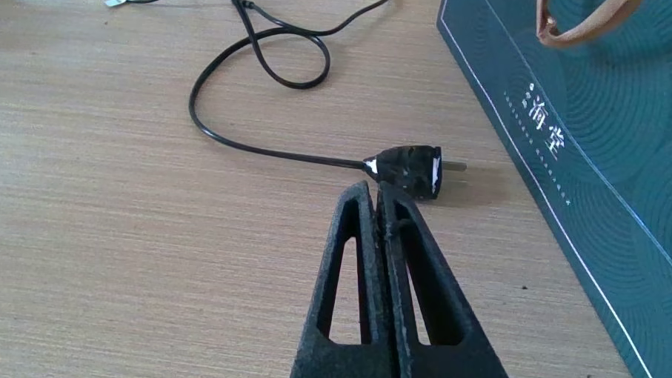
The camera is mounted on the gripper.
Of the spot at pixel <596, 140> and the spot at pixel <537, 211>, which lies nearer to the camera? the spot at pixel <596, 140>
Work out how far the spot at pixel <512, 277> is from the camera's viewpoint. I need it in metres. 0.255 m
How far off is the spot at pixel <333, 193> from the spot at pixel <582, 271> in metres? 0.142 m
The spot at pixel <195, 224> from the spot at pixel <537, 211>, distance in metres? 0.199 m
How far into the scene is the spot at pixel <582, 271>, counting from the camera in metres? 0.250 m
